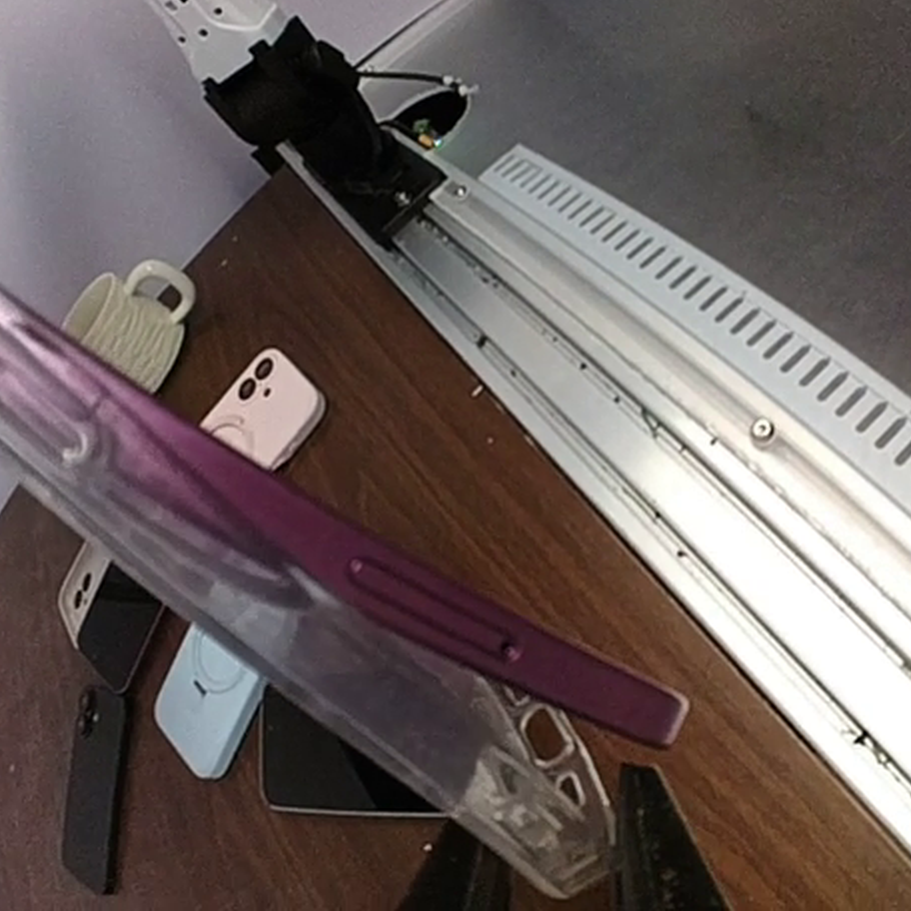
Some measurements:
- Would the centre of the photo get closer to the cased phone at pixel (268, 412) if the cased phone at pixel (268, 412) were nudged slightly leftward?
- No
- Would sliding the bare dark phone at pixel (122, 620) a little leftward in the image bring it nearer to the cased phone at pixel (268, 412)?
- No
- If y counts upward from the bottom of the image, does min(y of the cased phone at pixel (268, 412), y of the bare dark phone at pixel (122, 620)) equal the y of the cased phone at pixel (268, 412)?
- No
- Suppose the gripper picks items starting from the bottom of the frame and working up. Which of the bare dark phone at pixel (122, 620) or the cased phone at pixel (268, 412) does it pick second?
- The cased phone
